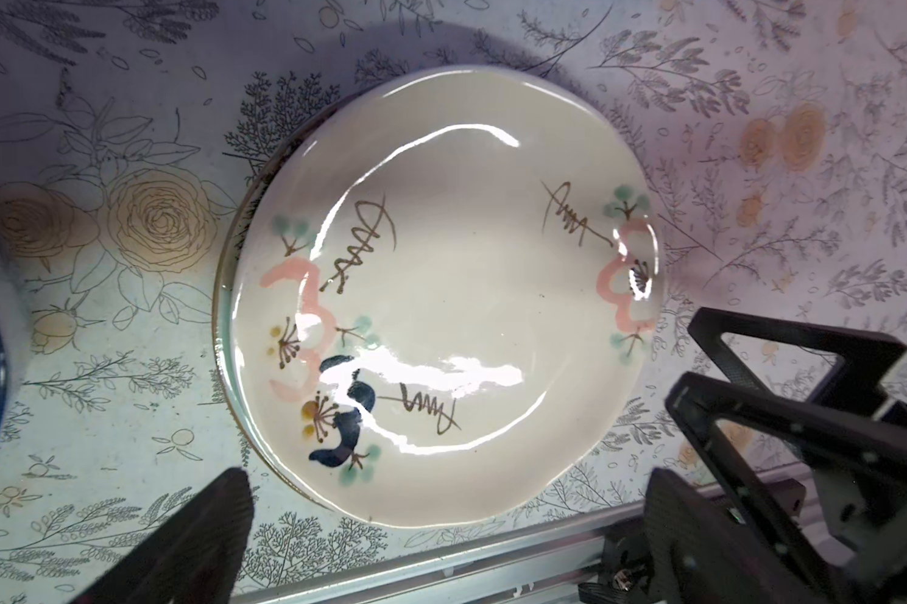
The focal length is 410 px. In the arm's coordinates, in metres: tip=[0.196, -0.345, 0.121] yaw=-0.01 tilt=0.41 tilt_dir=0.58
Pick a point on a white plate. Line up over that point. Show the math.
White plate: pixel (449, 296)
Spot straight below the gripper: (372, 327)
Gap right in the picture ≈ 0.036 m
Gap up in the picture ≈ 0.009 m
Picture right, in the arm's axes = (cos(yaw), sin(yaw)) = (cos(-0.01), sin(-0.01)) = (1.000, -0.010)
Picture up, in the arm's axes = (-sin(yaw), cos(yaw)) = (0.010, 1.000)
Move = gap right * picture right + gap up * picture up = 0.036 * (1.000, -0.010) + 0.009 * (0.010, 1.000) = (0.036, 0.009) m
New position = tip + move = (0.196, -0.345) + (0.036, 0.009) = (0.232, -0.336) m
Length of the move = sqrt(0.036^2 + 0.009^2) = 0.037 m
Lined up before the move (within 0.02 m)? 0.037 >= 0.02, so no
